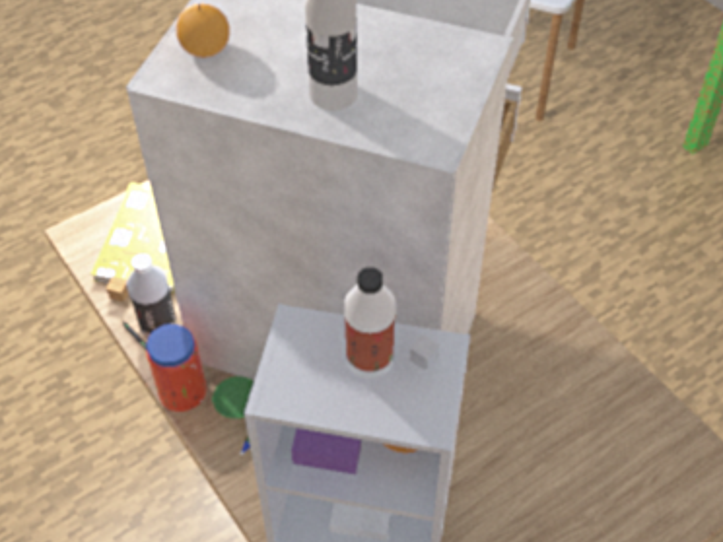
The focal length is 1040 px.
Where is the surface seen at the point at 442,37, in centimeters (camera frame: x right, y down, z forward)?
(10.5, -30.3, 135.3)

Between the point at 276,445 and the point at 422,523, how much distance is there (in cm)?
28.3

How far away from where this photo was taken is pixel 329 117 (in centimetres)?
126.3

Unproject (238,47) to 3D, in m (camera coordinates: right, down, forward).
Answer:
(-0.160, -0.290, 1.344)

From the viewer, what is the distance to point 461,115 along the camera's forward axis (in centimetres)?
126.4

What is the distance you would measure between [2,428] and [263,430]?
1.575 metres

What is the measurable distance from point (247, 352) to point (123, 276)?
32.5 centimetres

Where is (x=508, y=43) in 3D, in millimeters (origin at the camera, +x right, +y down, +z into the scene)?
(189, -293, 1344)

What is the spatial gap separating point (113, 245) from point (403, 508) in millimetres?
810

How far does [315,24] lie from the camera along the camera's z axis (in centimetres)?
117.2

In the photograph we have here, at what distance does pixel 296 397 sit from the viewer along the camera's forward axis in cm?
128.9

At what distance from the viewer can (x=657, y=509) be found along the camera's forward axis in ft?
5.300

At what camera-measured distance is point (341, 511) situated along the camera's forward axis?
5.171 feet

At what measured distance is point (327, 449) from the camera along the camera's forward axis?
1.411m

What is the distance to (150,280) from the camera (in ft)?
5.603

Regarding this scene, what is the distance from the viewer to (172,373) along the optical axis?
1624mm
